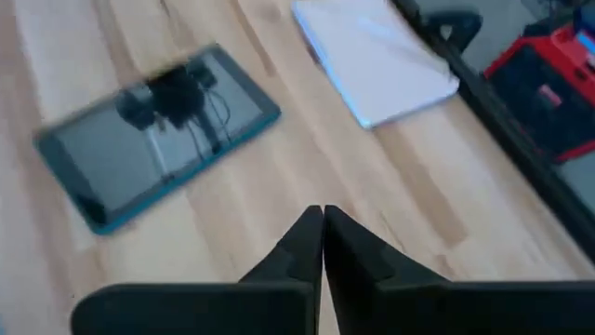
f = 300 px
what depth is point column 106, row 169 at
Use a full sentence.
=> The depth of point column 106, row 169 is 252 mm.
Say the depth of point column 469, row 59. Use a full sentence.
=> Point column 469, row 59 lies at roughly 346 mm from the camera.
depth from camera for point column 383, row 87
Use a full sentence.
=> Point column 383, row 87 appears at a camera distance of 321 mm.
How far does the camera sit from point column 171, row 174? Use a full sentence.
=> In this image, the depth of point column 171, row 174 is roughly 259 mm.
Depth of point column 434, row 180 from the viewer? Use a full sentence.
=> The estimated depth of point column 434, row 180 from the camera is 298 mm.
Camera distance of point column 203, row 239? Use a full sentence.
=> The distance from the camera to point column 203, row 239 is 250 mm.
